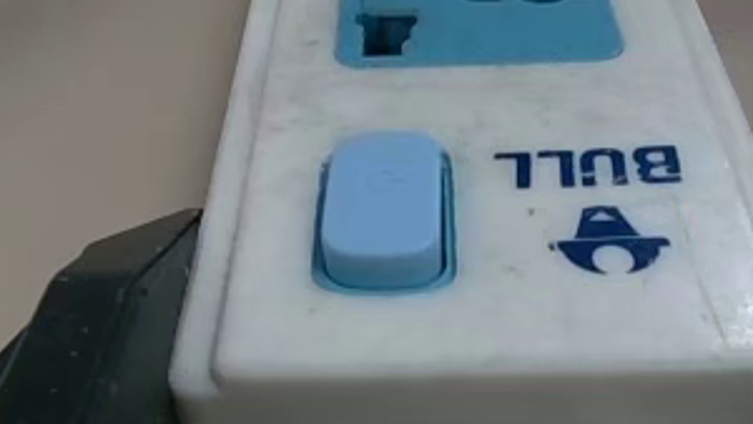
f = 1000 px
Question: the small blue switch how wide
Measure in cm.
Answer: Around 1.1 centimetres, I'd say.

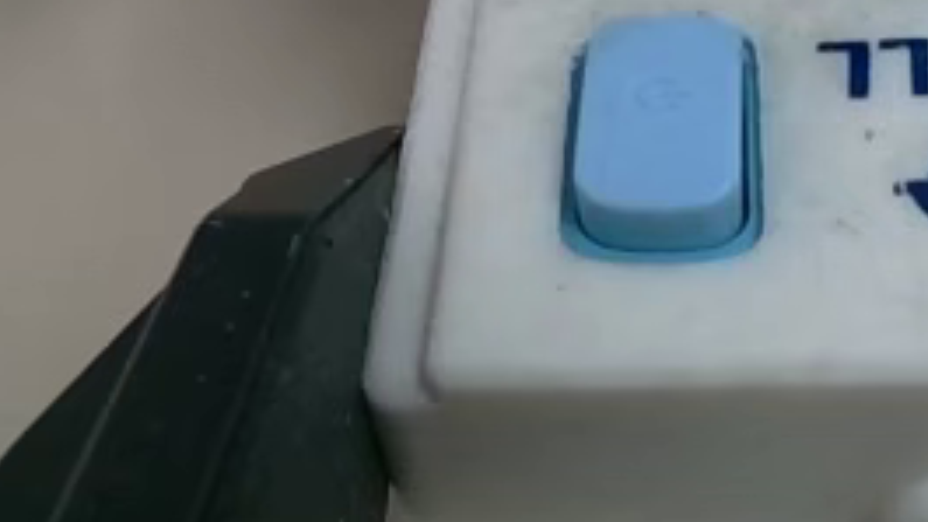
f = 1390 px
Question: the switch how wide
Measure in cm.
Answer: Around 1.1 centimetres, I'd say.

